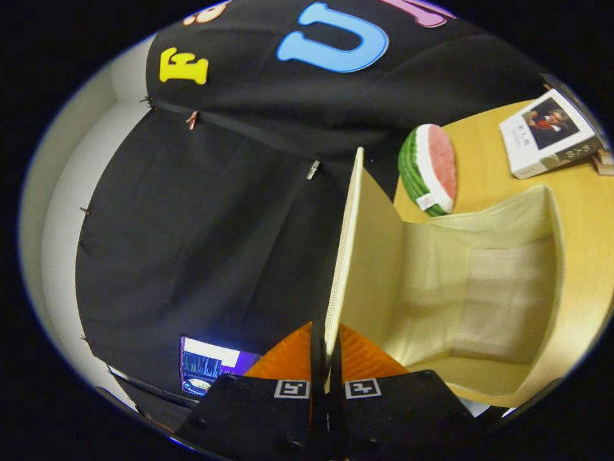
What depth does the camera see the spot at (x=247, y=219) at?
about 37.4 inches
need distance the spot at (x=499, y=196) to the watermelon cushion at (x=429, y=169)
about 7.4 inches
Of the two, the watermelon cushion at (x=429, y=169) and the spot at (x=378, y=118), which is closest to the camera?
the watermelon cushion at (x=429, y=169)
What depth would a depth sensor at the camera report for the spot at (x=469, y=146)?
about 16.9 inches
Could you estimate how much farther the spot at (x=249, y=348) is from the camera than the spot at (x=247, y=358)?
about 9.0 inches
